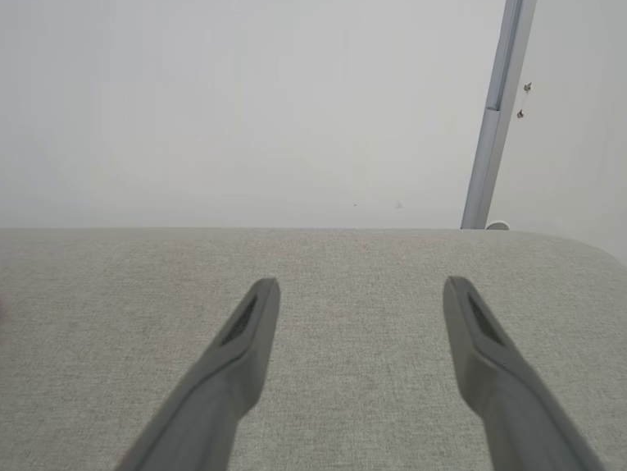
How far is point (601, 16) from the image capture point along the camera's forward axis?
19.82 inches

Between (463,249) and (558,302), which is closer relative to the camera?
(558,302)

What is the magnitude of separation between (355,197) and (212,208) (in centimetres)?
20.5

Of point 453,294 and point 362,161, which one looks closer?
point 453,294

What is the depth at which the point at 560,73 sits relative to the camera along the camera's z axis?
0.545m

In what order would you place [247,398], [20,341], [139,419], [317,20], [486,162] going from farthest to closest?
[486,162]
[317,20]
[20,341]
[139,419]
[247,398]

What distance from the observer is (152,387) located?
0.244 metres

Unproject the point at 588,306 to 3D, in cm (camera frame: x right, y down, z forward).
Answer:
(23.2, 6.1, 32.5)

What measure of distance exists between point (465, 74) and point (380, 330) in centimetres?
38.2

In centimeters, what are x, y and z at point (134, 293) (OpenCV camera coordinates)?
(-13.4, 4.3, 32.0)

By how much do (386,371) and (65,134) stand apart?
0.497 m

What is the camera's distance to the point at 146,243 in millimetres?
398

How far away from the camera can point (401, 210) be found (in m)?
0.609

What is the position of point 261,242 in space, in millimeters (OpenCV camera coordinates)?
(-50, 7, 401)

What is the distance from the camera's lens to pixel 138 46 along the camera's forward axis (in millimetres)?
477

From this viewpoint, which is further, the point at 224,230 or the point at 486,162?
the point at 486,162

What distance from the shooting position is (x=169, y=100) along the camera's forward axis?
51.1cm

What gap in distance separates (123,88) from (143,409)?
0.407 m

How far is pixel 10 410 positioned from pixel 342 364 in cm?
18.3

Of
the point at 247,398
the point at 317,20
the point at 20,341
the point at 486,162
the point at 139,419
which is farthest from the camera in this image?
the point at 486,162

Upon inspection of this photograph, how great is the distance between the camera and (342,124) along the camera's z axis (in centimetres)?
53.6

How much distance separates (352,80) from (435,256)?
0.848 ft

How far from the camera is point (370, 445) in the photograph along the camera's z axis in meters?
0.213
